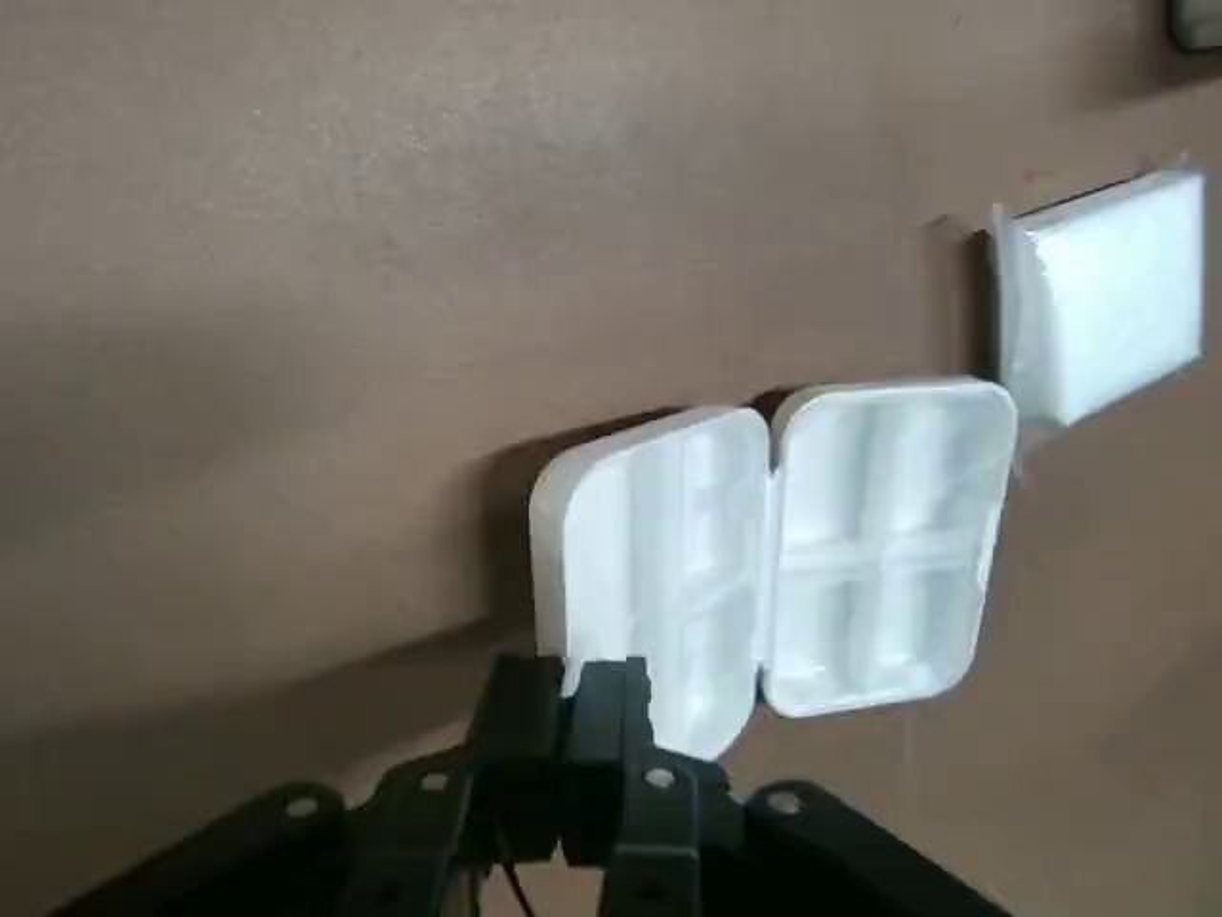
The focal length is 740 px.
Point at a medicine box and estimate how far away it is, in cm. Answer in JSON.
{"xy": [781, 553], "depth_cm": 22.5}
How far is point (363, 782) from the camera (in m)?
0.190
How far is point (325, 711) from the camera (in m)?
0.181
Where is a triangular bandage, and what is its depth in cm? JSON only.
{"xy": [1104, 297], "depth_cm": 25.0}
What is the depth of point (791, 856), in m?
0.091
